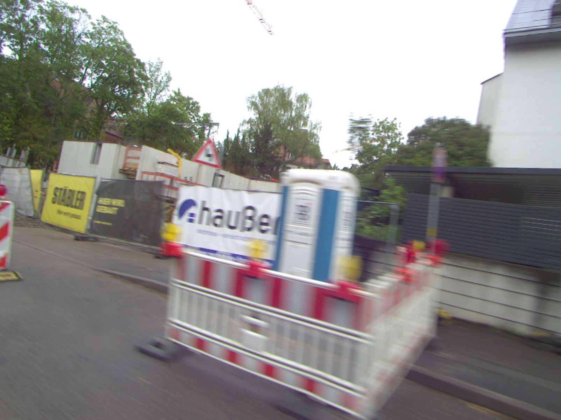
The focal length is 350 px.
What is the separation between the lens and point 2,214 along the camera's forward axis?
38.9 ft

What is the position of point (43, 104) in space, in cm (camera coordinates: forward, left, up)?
(2966, 1944, 821)

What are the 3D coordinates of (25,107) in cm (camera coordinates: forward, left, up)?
(2836, 1997, 763)

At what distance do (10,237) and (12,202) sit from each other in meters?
5.93

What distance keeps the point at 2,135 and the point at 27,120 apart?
2165 millimetres

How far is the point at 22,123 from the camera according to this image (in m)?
28.5

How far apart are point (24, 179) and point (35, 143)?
1937cm

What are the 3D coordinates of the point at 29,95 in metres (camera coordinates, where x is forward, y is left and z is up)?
(27.87, 19.27, 8.39)

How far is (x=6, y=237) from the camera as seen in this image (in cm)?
977

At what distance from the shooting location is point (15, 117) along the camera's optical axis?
2940cm

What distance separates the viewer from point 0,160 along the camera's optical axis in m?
19.3

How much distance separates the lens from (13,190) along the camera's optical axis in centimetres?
1432

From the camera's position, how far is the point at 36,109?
33074mm

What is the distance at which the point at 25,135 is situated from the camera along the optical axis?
27.9 meters

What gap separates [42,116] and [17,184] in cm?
2023

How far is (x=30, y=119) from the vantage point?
2826cm

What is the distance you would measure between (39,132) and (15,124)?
10.4 ft
